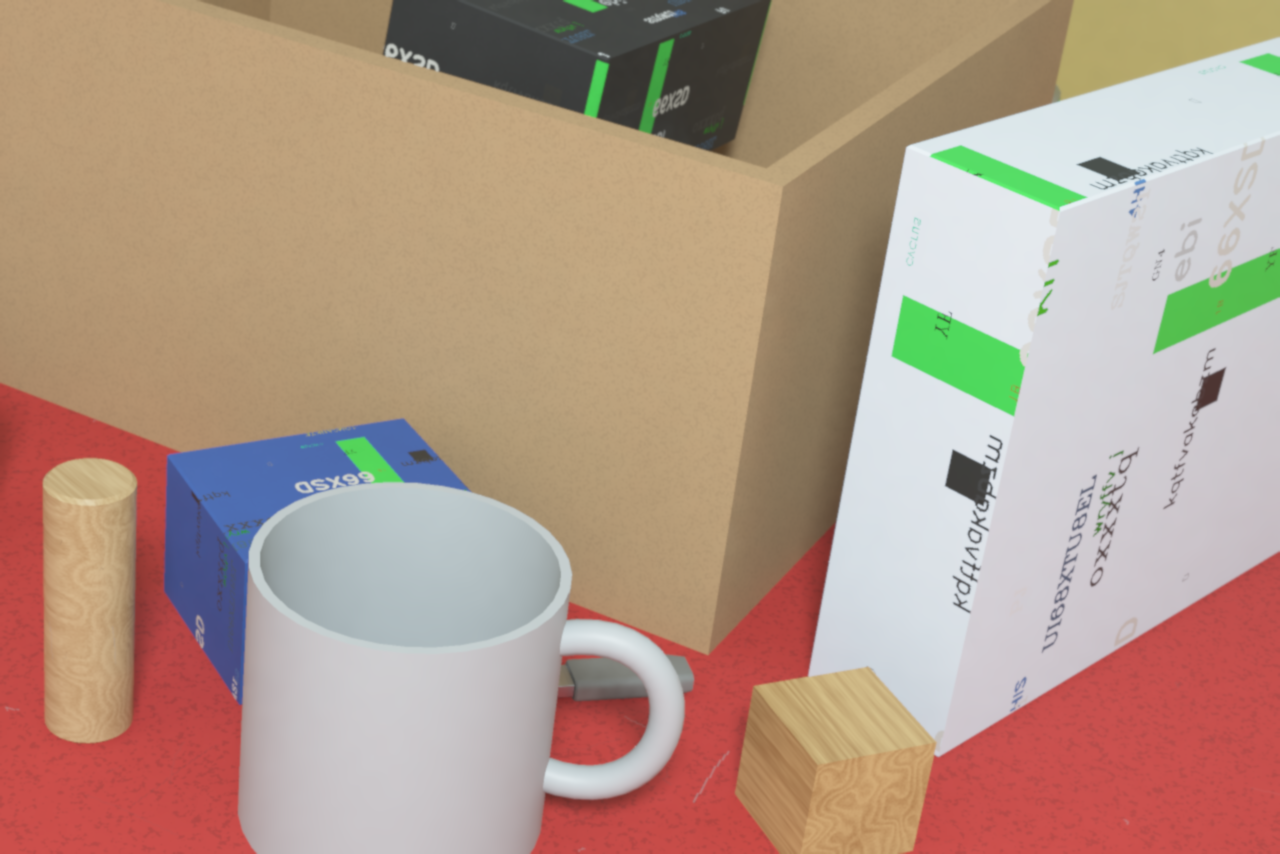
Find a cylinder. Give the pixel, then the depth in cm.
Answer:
(89,599), 64.3 cm

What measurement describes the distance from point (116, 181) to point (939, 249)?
30.8 cm

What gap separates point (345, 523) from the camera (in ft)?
2.149

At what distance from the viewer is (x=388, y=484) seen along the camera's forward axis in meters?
0.657

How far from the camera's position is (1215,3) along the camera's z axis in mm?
1235

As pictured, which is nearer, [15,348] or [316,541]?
[316,541]

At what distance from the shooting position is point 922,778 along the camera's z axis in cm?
65.7

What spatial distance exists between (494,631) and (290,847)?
0.302ft

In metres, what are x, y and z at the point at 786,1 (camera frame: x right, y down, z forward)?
(0.064, -0.185, 0.967)

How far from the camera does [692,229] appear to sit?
2.271 feet

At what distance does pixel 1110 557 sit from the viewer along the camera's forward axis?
29.43 inches

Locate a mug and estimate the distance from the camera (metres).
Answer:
(419, 712), 0.590 metres

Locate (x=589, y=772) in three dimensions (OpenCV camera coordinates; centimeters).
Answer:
(-1.5, 10.0, 64.4)

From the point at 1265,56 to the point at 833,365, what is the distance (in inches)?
7.34

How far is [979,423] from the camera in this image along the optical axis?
666 millimetres

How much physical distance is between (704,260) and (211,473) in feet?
0.562

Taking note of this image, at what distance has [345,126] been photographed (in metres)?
0.739

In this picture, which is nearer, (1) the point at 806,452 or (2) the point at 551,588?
(2) the point at 551,588

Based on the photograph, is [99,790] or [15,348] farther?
[15,348]
